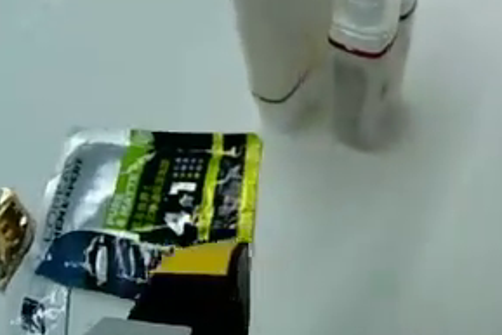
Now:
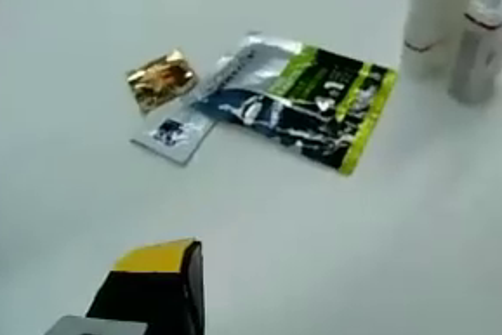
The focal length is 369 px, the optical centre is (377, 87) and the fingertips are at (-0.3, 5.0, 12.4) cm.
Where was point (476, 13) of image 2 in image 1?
[346, 36]
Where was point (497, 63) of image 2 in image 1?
[395, 83]
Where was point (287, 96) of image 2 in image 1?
[130, 225]
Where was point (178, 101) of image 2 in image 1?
[24, 267]
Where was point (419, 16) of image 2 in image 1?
[261, 56]
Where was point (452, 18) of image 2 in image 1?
[312, 39]
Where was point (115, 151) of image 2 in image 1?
out of view
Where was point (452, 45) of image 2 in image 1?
[323, 75]
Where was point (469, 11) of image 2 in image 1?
[335, 34]
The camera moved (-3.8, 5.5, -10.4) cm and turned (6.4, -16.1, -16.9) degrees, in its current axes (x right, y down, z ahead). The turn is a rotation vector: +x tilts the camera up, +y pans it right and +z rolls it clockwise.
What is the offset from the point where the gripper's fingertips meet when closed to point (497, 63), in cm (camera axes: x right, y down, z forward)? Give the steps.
In image 1: (395, 83)
Lens distortion: small
Corrected for the turn = (395, 83) rotated by (-6.4, 16.1, 16.9) degrees = (496, 147)
Disparity in y = 147 − 63 = 84 px
Pixels from centre = 147 − 87 = 60 px
Depth = (focal length × move down − pixels from centre × move ahead) ÷ disparity = (369 × 5.5 − 60 × (-10.4)) ÷ 84 = (2029.5 − (-624)) ÷ 84 = 2653.5 ÷ 84 = 31.6 cm
Right of the camera ≈ 10.6 cm
Down from the camera ≈ -2.1 cm
From the fingertips = (right, down, depth) − fingertips = (10.6, -2.1, 31.6) − (-0.3, 5.0, 12.4) = (10.9, -7.1, 19.2) cm
Between the fingers? no
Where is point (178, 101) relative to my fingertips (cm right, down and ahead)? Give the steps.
In image 1: (24, 267)
Lens distortion: too large to triangulate
Depth ≈ 28.5 cm
Right of the camera ≈ -17.3 cm
Down from the camera ≈ 1.2 cm
From the fingertips = (right, down, depth) − fingertips = (-17.3, 1.2, 28.5) − (-0.3, 5.0, 12.4) = (-17.0, -3.8, 16.1) cm
Between the fingers? no
